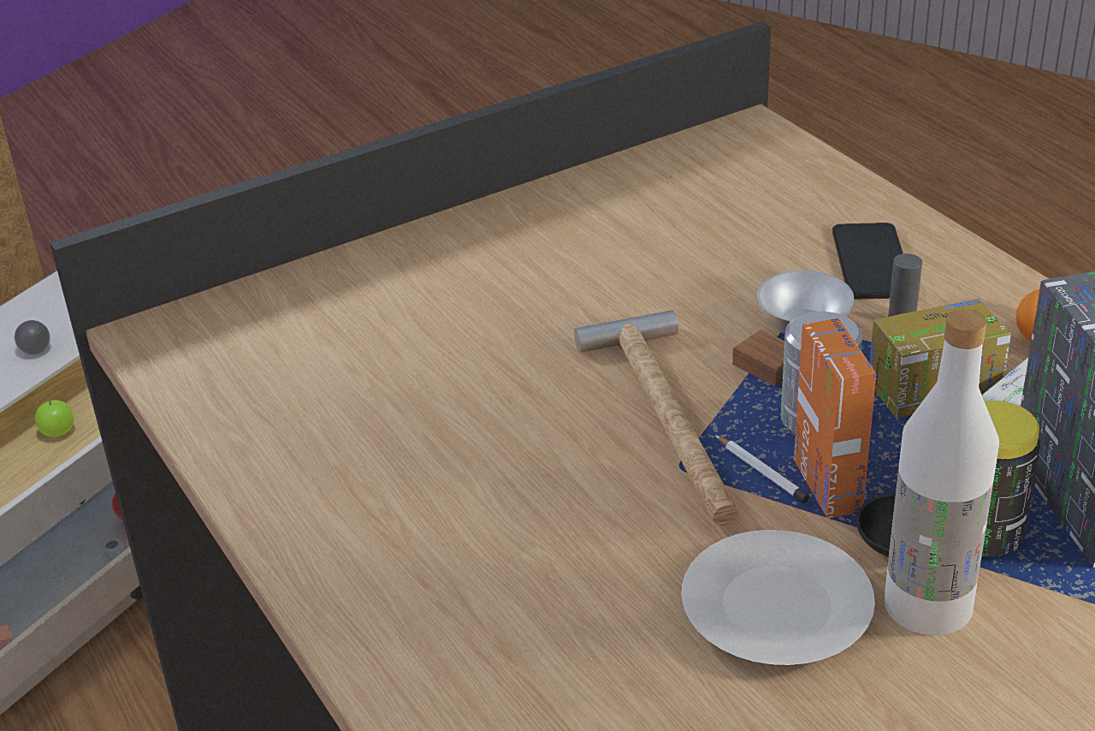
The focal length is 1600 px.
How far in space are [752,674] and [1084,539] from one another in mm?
339

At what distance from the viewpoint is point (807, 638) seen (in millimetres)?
1367

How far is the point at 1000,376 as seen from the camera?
5.314ft

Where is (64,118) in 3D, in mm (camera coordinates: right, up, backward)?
(-1309, 669, -4345)

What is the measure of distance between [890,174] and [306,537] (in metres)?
2.702

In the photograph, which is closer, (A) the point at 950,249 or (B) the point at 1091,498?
(B) the point at 1091,498

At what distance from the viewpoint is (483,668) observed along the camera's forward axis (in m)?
1.364

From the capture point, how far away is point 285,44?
183.81 inches

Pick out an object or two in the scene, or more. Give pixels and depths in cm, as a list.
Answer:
- plate [778,597]: 141.2 cm
- phone [867,257]: 184.4 cm

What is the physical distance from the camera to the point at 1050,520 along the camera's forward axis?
4.865 ft

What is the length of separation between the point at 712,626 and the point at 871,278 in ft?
1.915

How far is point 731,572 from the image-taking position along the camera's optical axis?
1436mm

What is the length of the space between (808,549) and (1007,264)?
0.560 m

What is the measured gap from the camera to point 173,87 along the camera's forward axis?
176.00 inches

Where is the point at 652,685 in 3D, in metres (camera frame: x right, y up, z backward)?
(0.088, -0.267, -1.340)

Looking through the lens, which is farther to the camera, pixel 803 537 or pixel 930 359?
pixel 930 359

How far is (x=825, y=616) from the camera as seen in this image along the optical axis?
4.560ft

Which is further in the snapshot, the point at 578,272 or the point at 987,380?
the point at 578,272
